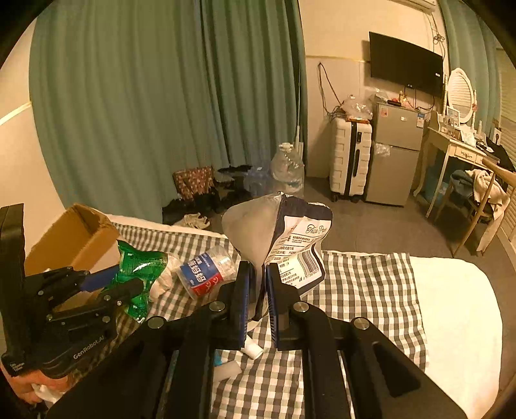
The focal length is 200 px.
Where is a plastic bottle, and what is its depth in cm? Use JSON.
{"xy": [213, 267], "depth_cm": 28.7}
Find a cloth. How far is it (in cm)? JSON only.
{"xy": [375, 287], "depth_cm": 25.9}
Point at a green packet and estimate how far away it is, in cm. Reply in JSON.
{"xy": [137, 264], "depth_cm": 16.9}
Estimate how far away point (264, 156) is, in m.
1.920
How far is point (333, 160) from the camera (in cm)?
130.4
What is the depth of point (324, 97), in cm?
136.5
